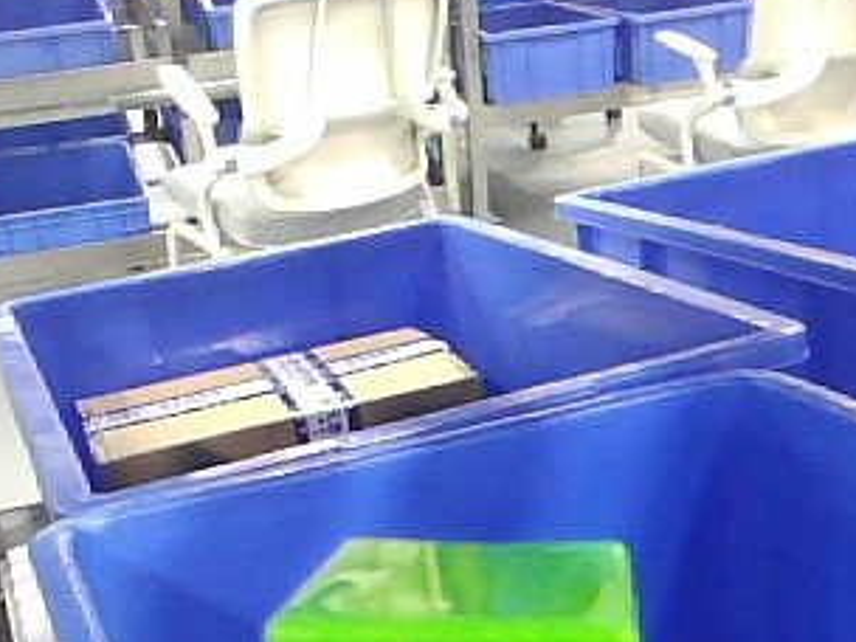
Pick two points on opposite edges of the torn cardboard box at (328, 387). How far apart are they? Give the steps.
Real size ≈ 25.6 cm
Opposite edges: (91, 447), (457, 355)
Apparent size = √((457 - 91)² + (447 - 355)²) = 377 px
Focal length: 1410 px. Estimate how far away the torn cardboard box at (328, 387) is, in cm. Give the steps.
Distance from the camera = focal length · real size / apparent size = 1410 · 25.6 / 377 = 95.7 cm
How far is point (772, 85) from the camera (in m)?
2.708
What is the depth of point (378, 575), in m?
0.133
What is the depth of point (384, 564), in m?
0.141
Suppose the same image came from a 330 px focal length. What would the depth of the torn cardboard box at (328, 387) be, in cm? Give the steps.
Distance from the camera = focal length · real size / apparent size = 330 · 25.6 / 377 = 22.4 cm
